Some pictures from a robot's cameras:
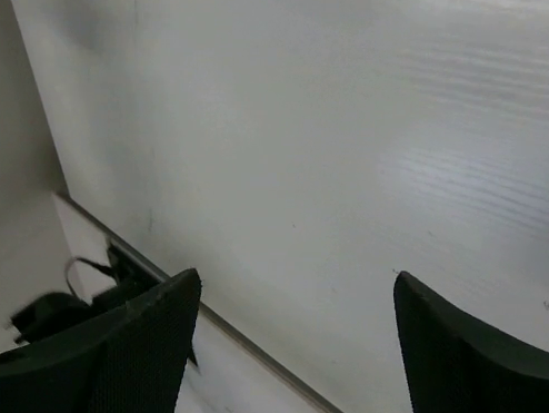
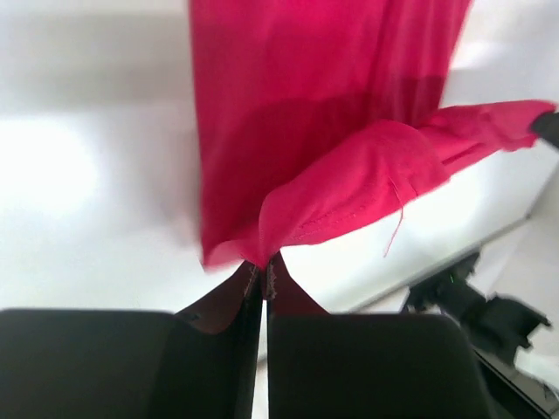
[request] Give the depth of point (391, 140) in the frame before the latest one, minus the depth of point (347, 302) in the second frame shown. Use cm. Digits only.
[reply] -18
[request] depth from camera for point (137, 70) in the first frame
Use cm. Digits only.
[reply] 42
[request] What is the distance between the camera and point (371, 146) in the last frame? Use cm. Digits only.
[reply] 19
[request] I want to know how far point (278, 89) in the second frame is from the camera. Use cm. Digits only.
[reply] 20
